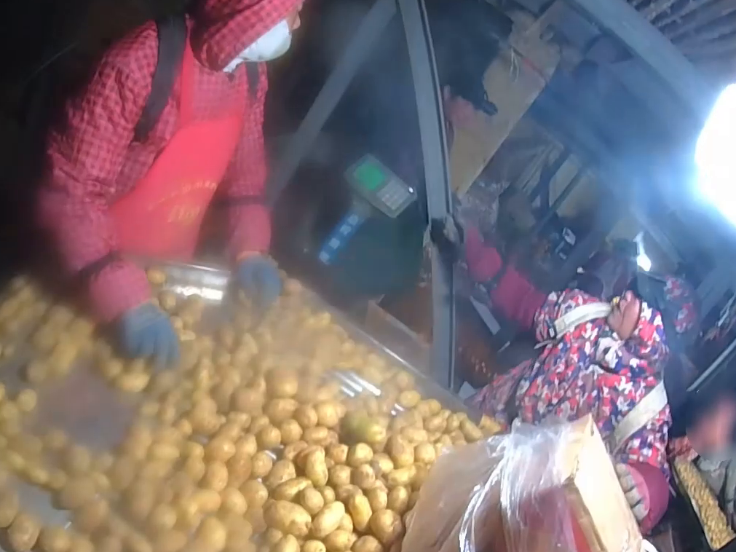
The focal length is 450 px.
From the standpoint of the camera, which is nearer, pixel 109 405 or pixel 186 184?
pixel 109 405

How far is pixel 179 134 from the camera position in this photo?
0.729 meters

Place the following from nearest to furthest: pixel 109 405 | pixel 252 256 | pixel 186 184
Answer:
pixel 109 405 < pixel 186 184 < pixel 252 256

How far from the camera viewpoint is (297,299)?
1056 mm

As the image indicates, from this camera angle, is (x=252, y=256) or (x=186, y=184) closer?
(x=186, y=184)

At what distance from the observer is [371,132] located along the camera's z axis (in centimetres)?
164.1

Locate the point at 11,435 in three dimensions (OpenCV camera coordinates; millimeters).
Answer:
(-479, 211, 439)

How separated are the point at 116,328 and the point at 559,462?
2.265 feet

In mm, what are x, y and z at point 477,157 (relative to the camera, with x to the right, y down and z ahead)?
(586, -615, 2240)

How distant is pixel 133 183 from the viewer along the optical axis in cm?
73.2

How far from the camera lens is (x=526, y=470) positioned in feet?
1.619

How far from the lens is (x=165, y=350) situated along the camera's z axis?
0.693m

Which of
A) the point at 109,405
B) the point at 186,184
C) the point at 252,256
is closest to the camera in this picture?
the point at 109,405

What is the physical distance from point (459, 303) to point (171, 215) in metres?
2.179

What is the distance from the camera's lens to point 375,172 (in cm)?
149.5

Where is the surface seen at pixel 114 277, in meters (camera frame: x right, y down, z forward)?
(-0.423, -0.006, 0.670)

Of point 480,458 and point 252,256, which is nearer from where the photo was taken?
point 480,458

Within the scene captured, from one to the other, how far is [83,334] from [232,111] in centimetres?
51.1

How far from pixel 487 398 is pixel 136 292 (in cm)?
99.5

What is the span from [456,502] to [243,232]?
2.402ft

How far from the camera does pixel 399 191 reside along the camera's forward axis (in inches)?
58.73

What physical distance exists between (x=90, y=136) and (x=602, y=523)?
89.6 centimetres

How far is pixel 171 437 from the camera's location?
23.74 inches
